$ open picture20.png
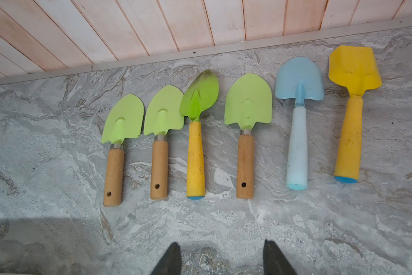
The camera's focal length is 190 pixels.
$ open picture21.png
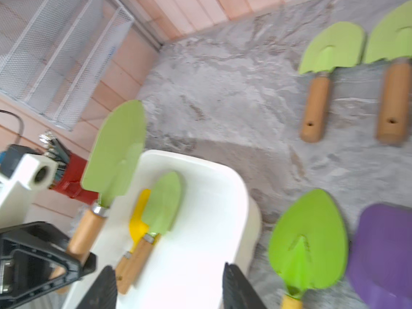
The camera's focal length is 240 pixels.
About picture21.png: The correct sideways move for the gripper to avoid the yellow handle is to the left.
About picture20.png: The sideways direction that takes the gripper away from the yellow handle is left.
